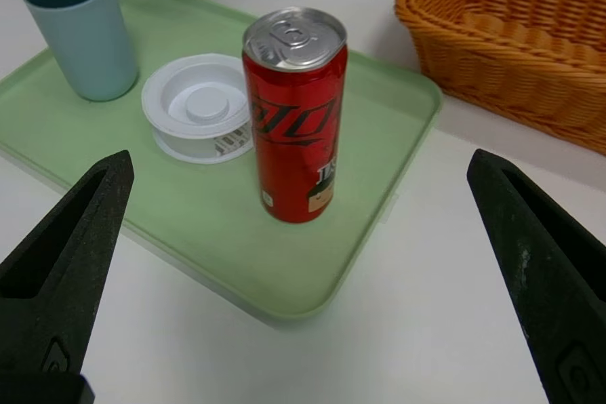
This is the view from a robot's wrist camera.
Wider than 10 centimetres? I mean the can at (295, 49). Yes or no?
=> no
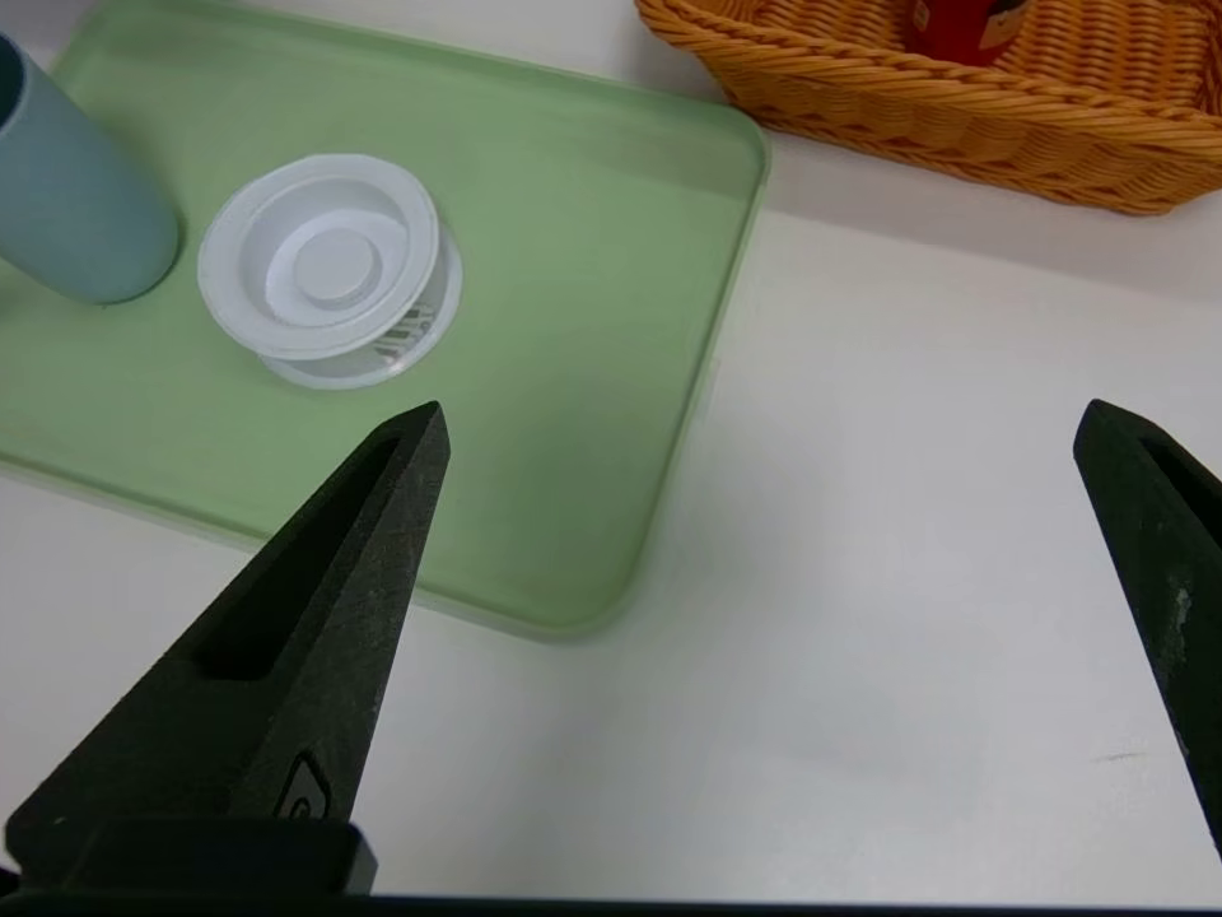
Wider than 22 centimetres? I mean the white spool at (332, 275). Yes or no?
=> no
